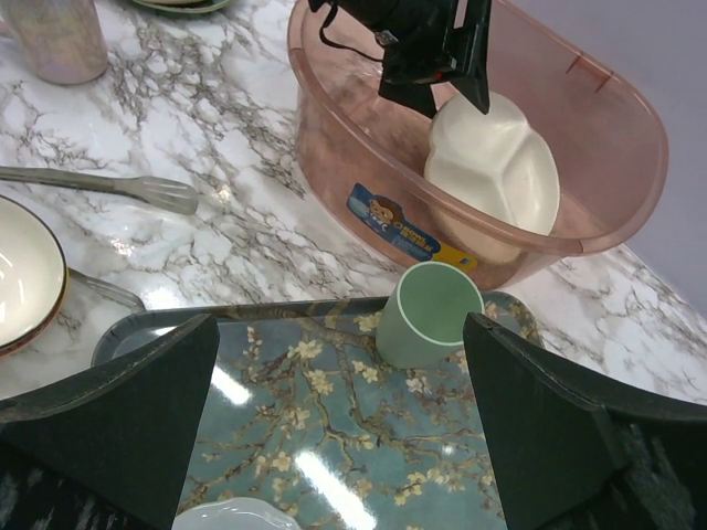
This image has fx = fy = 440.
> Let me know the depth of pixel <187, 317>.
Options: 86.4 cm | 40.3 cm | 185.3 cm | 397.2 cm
40.3 cm
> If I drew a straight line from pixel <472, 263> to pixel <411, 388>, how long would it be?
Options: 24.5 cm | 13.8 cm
13.8 cm
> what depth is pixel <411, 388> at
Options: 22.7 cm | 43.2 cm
43.2 cm
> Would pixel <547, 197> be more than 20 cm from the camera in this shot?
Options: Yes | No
Yes
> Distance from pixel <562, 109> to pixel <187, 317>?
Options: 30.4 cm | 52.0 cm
52.0 cm
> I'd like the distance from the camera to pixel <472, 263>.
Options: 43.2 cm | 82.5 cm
43.2 cm
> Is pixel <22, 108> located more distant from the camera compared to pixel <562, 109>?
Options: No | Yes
No
